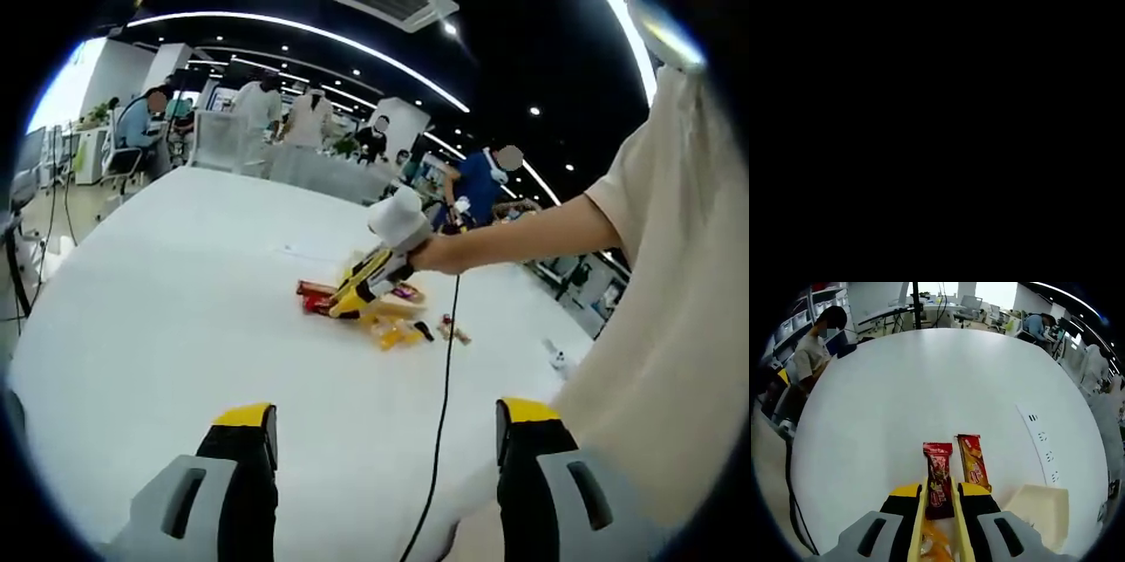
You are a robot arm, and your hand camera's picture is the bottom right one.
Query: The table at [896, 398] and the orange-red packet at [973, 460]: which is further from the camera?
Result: table
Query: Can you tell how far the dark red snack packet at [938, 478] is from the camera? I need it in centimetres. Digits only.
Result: 13
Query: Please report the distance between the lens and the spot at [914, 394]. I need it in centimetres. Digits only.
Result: 21
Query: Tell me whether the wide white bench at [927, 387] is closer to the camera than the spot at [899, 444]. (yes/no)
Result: no
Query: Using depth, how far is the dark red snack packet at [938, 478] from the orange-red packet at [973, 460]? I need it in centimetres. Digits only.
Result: 5
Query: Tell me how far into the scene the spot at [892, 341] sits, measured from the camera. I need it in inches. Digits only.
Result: 13
